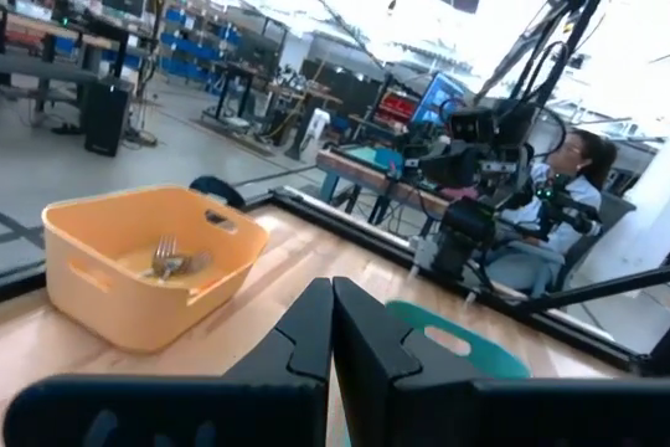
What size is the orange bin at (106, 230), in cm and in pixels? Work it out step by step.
Physical size ≈ 20.2 cm
Edge pixels: (48, 279), (254, 260)
Size in pixels = sqrt((254 - 48)^2 + (279 - 260)^2) = 207 px
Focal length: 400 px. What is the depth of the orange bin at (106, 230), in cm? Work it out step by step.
Distance = focal length * physical size / size in pixels = 400 * 20.2 / 207 = 39.0 cm
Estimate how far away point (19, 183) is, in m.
2.422
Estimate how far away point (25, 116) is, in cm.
359.4
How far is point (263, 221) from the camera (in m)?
0.716
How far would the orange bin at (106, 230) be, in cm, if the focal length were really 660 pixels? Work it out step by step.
Distance = focal length * physical size / size in pixels = 660 * 20.2 / 207 = 64.4 cm
